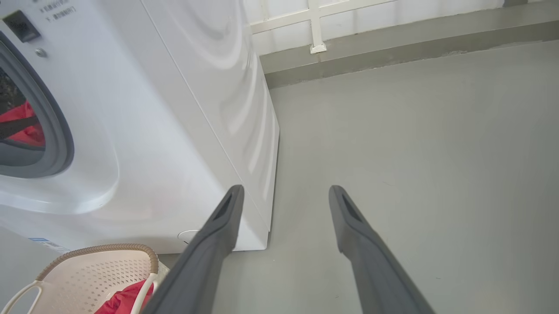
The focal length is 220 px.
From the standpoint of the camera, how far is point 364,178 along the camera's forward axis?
497 mm

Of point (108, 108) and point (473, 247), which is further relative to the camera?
point (473, 247)

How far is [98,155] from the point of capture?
26.6 centimetres

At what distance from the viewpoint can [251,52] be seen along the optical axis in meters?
0.48

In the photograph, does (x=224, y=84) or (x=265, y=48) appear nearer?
(x=224, y=84)

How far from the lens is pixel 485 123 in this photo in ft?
1.71

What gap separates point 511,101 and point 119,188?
0.90m

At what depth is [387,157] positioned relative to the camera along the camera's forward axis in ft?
1.72

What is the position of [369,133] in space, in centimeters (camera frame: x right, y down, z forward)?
(24.5, -6.2, 59.8)

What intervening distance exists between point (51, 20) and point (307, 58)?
0.80 m

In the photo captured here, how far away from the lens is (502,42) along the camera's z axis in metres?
0.73

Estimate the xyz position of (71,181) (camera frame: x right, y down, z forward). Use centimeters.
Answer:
(-32.0, 3.8, 31.2)

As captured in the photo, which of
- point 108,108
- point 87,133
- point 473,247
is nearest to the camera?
point 108,108

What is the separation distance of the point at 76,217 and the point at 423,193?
25.70 inches

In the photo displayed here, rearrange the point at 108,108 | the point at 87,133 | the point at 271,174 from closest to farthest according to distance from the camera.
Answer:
the point at 108,108 < the point at 87,133 < the point at 271,174

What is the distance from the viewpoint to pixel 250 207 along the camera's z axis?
0.36 metres

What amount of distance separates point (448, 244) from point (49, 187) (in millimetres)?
669

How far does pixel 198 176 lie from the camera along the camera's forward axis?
0.26 meters

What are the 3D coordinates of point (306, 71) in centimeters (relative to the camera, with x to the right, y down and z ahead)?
(9.7, -32.6, 82.8)

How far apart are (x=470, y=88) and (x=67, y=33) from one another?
875 mm

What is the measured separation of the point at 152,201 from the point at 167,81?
18.6cm

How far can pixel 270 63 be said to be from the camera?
2.888 feet

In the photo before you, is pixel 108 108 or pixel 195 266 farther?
pixel 108 108
